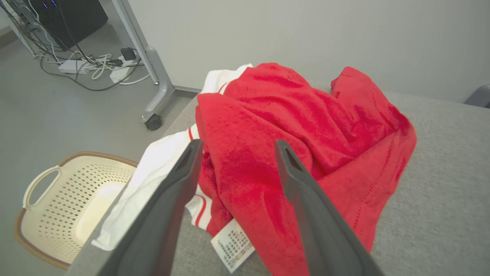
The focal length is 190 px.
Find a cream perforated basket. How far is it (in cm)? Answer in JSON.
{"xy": [46, 214], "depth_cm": 45.0}
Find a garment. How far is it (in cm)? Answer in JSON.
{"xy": [298, 122], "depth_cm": 17.2}
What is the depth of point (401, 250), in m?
0.129
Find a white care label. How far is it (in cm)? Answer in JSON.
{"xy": [233, 245], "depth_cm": 13.7}
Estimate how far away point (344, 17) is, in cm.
40.4
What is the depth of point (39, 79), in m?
1.107
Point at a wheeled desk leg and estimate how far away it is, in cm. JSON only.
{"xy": [154, 80], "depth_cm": 83.0}
